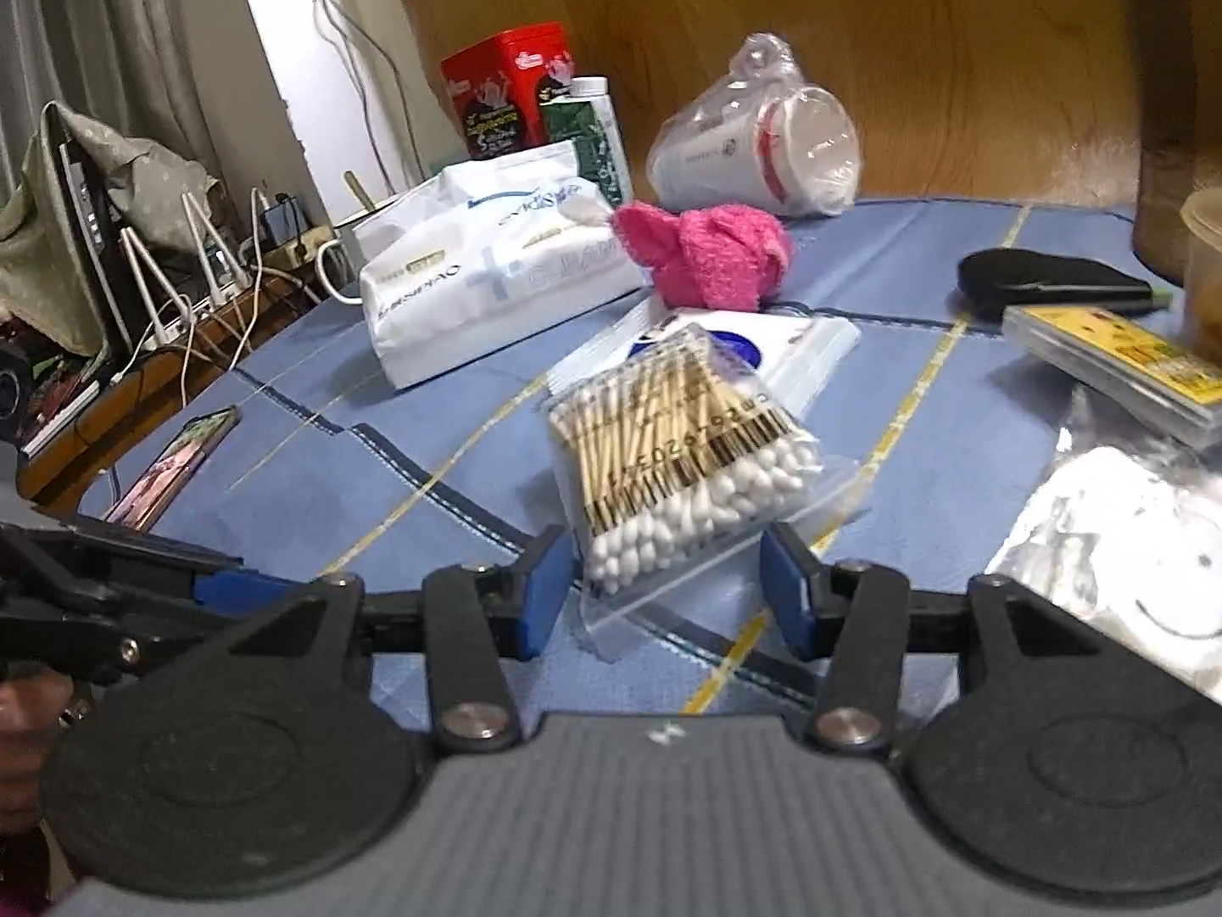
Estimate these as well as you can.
Which is nearer the left edge of the frame, the phone or the smiley plastic pouch? -> the phone
Suppose the camera faces due south. Is the phone on the east or west side of the yellow card pack? -> east
If the lens is focused on the phone, should I tell the photographer to turn the focus farther or nearer to sharpen the smiley plastic pouch? -> nearer
Hit the yellow card pack sideways toward the farthest side edge of the frame. Which way is that, left or right? -> left
Sliding the camera sideways to get the smiley plastic pouch out of the shot quickest, which way should it move, left or right? -> left
To set a cup down right next to the black case at (1048, 282), which side of the image should it go on, left or right? -> right
